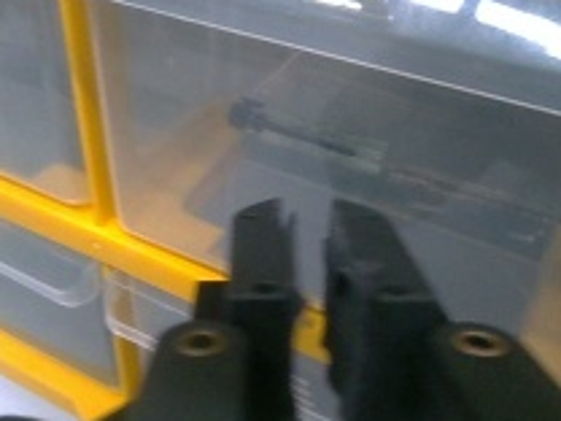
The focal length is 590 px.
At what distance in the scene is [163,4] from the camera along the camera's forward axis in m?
0.097

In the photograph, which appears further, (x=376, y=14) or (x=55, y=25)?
(x=55, y=25)

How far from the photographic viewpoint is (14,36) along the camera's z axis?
13.1 cm

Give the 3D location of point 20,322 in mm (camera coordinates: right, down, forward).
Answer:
(-102, 44, 223)

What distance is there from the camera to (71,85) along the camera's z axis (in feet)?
0.430

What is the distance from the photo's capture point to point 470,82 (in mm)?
83

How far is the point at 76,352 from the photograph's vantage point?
0.215 meters

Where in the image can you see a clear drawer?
[486, 182]

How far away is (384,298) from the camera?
0.258ft

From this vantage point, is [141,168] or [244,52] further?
[141,168]

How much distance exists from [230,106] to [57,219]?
0.272ft

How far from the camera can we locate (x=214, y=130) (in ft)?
0.328

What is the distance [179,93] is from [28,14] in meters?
0.040

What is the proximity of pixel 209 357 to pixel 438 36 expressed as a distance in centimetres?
5.3

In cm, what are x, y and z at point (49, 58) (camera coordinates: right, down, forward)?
(-5.2, -3.4, 13.0)

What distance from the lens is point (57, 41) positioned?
12.6 centimetres

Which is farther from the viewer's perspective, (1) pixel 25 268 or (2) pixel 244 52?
(1) pixel 25 268
